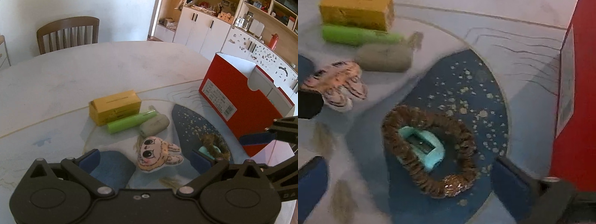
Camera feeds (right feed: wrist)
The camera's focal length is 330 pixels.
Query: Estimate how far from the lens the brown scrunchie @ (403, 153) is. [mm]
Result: 208
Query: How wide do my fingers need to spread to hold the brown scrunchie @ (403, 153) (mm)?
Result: 75
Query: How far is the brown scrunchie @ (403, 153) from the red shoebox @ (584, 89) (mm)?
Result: 127
